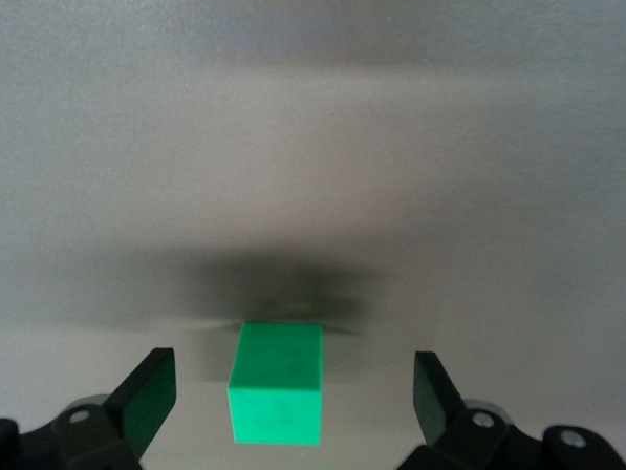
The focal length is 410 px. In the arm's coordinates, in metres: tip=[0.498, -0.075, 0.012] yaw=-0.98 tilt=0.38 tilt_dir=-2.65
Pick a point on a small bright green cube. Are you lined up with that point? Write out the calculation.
Small bright green cube: pixel (274, 390)
Going straight down, the gripper lands at: (295, 376)
Error right in the image ≈ -0.006 m
Error up in the image ≈ 0.009 m (measured parallel to the ground, though from here the point appears below the landing spot)
Image right, in the arm's axes = (cos(yaw), sin(yaw)) = (cos(-0.98), sin(-0.98)) = (0.557, -0.830)
Image up, in the arm's axes = (-sin(yaw), cos(yaw)) = (0.830, 0.557)
Move = error right × image right + error up × image up = -0.006 × (0.557, -0.830) + 0.009 × (0.830, 0.557) = (0.004, 0.010) m
New position = tip + move = (0.498, -0.075) + (0.004, 0.010) = (0.502, -0.065) m
Distance to move = √(0.004² + 0.010²) = 0.011 m
Lined up (within 0.02 m)? 0.011 < 0.02, so yes
